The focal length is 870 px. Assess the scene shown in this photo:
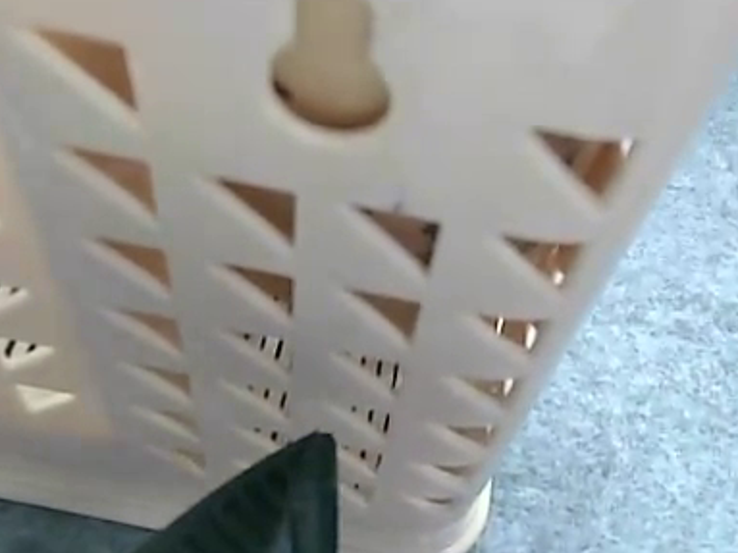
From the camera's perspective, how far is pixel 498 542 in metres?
0.188

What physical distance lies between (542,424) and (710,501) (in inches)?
1.65

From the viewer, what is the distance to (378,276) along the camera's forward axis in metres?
0.102

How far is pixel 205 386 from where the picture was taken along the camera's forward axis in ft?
0.435

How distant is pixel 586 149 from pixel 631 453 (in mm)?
137

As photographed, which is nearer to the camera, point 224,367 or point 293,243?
point 293,243

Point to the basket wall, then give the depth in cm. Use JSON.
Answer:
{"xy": [353, 185], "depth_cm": 8.9}

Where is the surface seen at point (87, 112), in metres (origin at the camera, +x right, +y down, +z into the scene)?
(-0.028, -0.016, 0.087)

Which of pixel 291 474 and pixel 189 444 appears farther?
pixel 189 444

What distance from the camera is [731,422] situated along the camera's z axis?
21.1 cm

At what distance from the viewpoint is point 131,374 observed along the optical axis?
13.4 centimetres

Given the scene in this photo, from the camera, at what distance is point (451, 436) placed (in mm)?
134

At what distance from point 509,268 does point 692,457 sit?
5.16 inches

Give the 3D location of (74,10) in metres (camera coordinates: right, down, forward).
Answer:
(-0.025, -0.023, 0.077)

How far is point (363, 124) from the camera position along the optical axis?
83 mm

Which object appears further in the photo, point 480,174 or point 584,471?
point 584,471

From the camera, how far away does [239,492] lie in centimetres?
10.6

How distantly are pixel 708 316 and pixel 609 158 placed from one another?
0.160m
